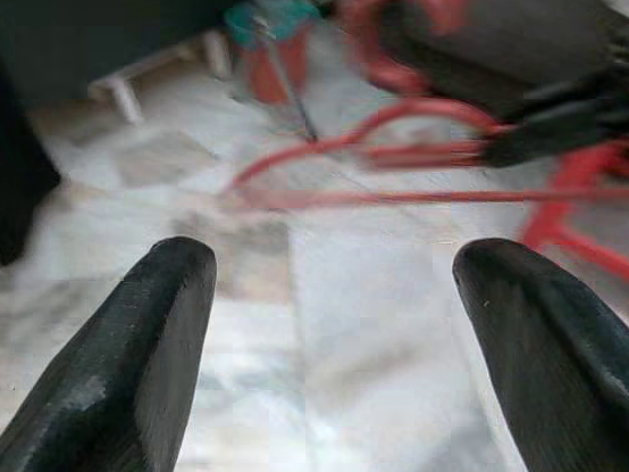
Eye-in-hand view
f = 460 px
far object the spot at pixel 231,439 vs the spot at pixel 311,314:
The spot at pixel 311,314
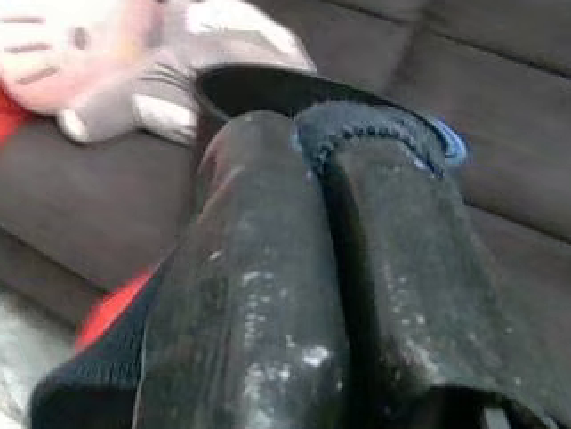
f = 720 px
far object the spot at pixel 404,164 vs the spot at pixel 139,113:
The spot at pixel 139,113
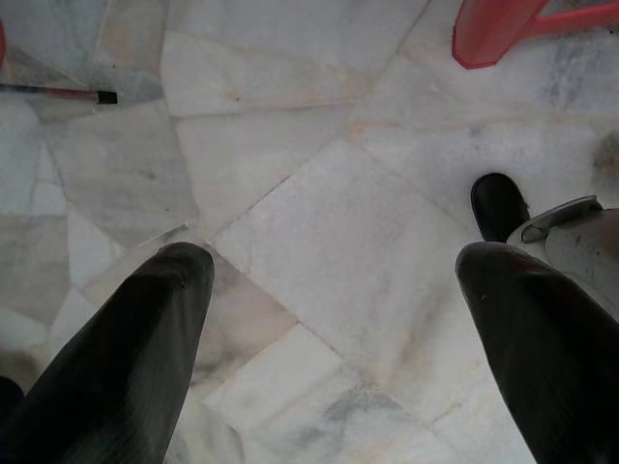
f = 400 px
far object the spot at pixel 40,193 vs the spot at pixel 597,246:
The spot at pixel 40,193
